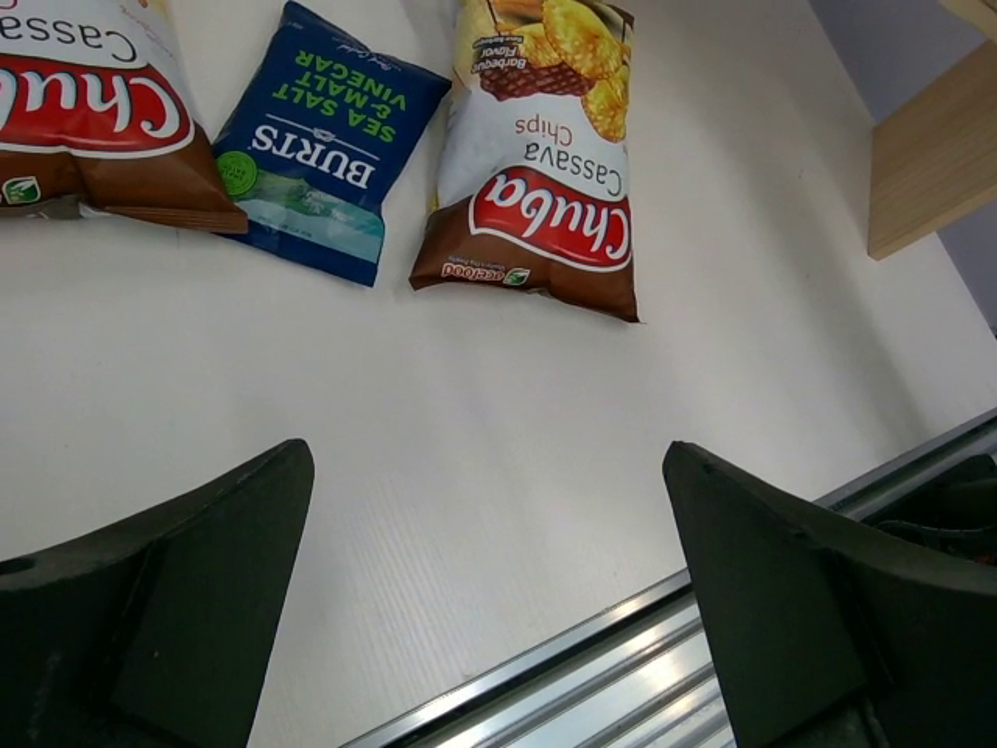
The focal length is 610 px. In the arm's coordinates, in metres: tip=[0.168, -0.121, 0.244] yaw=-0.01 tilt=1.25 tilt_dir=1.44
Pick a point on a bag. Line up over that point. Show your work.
Bag: at (323, 131)
Spot straight below the gripper: (355, 545)
Offset right in the picture: about -0.052 m
Offset up in the picture: about 0.261 m
Picture right, in the arm's axes = (cos(yaw), sin(yaw)) = (cos(-0.01), sin(-0.01)) = (1.000, -0.010)
Picture up, in the arm's axes = (-sin(yaw), cos(yaw)) = (0.010, 1.000)
Move = offset right * picture right + offset up * picture up = -0.052 * (1.000, -0.010) + 0.261 * (0.010, 1.000) = (-0.049, 0.262) m
New position = tip + move = (0.168, -0.121) + (-0.049, 0.262) = (0.119, 0.141) m
Distance to move = sqrt((-0.049)^2 + 0.262^2) = 0.267 m
Lined up to begin with (within 0.02 m)? 0.267 >= 0.02, so no
